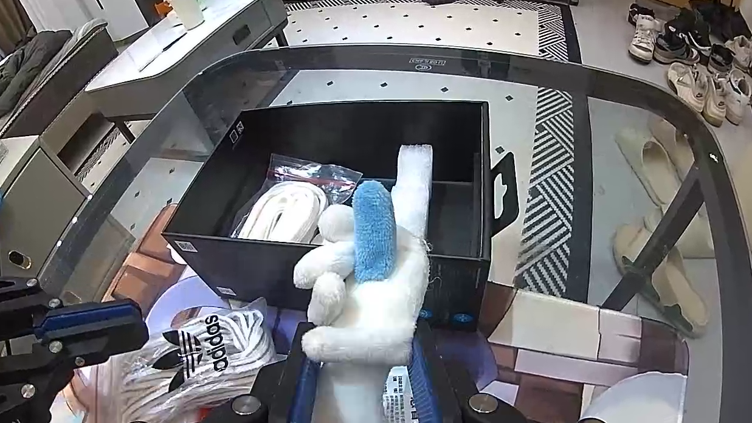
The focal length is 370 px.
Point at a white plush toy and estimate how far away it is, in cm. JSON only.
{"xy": [366, 322], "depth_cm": 11.0}
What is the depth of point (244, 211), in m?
0.26
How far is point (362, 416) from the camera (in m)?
0.10
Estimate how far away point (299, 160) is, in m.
0.28
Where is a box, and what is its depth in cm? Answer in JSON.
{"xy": [360, 135], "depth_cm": 24.9}
